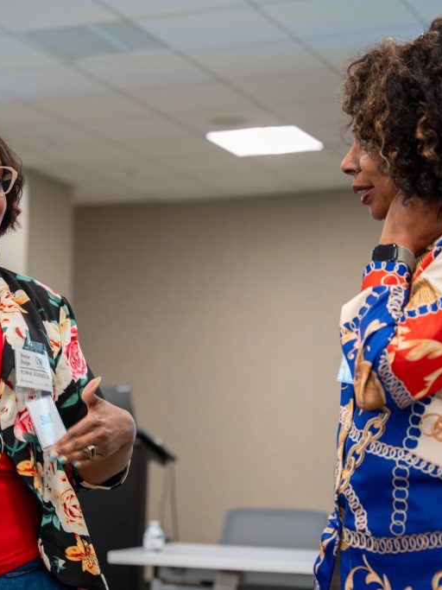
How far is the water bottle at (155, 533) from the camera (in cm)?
408.6
